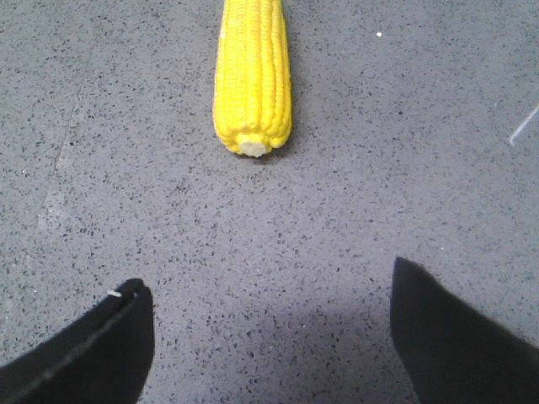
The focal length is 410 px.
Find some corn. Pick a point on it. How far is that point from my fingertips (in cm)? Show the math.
Where the fingertips would meet: pixel (277, 306), depth ~ 11.7 cm
Corn: pixel (253, 94), depth ~ 25.5 cm
Forward = object depth - fingertip depth = 25.5 - 11.7 = 13.8 cm
Right of the fingertips ~ -1.1 cm
Down from the fingertips ~ -9.2 cm
Total distance = sqrt(forward**2 + right**2 + down**2) = sqrt(13.8**2 + (-1.1)**2 + (-9.2)**2) = 16.6 cm
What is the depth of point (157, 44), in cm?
33.2
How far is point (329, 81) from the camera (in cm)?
32.1
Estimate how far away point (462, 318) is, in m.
0.086
